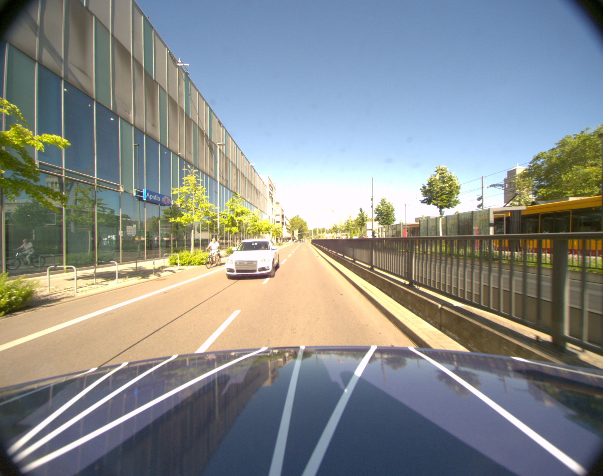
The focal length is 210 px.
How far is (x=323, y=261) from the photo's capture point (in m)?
15.3

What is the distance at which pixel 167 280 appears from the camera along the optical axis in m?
9.58

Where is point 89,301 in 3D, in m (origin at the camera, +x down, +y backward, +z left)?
(1.86, -6.48, 6.52)

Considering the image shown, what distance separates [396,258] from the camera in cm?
483

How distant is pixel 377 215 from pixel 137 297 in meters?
23.4

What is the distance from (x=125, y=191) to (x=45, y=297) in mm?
8601

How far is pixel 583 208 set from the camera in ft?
35.3

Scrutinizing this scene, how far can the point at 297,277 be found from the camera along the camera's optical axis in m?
9.26

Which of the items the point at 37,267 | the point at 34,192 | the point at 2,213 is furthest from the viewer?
the point at 37,267

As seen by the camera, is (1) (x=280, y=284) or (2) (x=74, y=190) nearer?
(1) (x=280, y=284)

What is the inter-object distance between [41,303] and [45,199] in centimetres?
302

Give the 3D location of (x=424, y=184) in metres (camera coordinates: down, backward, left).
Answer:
(-3.83, -14.60, -8.42)

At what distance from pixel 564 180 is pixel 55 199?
53752mm

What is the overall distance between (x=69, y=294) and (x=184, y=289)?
3596 millimetres

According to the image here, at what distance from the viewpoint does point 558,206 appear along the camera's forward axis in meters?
11.8

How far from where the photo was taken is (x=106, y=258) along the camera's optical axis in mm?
14913

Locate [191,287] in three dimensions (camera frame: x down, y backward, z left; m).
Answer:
(1.78, -8.00, 4.19)

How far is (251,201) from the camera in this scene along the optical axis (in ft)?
145

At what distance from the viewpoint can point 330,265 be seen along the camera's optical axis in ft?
40.7

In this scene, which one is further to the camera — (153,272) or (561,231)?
(561,231)

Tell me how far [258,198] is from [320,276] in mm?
44279

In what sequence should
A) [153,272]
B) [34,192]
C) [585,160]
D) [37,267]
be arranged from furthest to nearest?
1. [585,160]
2. [37,267]
3. [153,272]
4. [34,192]

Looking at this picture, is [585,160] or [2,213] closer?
[2,213]
